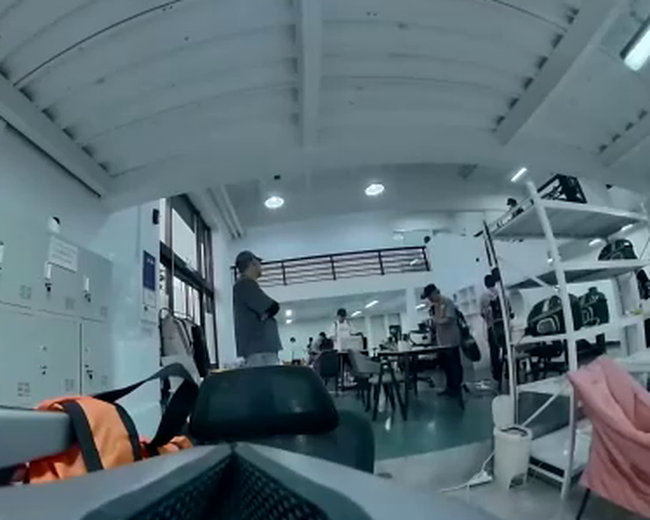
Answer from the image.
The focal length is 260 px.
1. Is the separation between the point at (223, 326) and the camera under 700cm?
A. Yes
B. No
A
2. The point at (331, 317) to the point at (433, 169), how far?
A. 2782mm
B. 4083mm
B
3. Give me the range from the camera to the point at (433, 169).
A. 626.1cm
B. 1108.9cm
A
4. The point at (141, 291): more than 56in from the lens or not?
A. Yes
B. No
A
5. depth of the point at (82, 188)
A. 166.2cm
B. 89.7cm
A
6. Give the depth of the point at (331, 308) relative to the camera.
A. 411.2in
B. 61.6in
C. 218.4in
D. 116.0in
C
